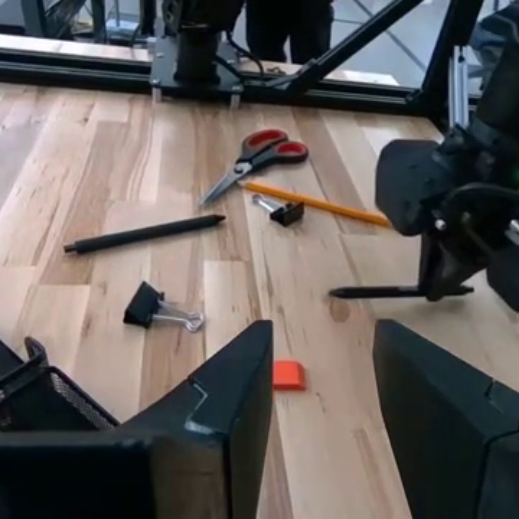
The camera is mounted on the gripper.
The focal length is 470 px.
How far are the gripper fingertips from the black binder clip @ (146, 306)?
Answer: 272 mm
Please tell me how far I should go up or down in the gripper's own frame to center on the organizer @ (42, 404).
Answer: 111 mm down
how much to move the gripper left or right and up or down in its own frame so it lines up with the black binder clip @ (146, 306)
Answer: 120 mm to the left, 96 mm down
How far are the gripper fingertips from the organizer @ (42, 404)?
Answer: 226 mm
